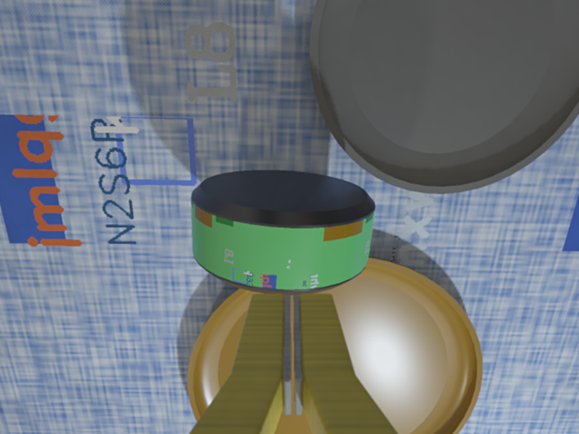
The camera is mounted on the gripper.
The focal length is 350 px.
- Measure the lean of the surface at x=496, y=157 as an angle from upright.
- approx. 62°
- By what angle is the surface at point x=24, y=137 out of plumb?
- approx. 90°
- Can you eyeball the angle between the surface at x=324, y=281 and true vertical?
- approx. 66°
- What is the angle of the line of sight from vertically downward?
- approx. 19°
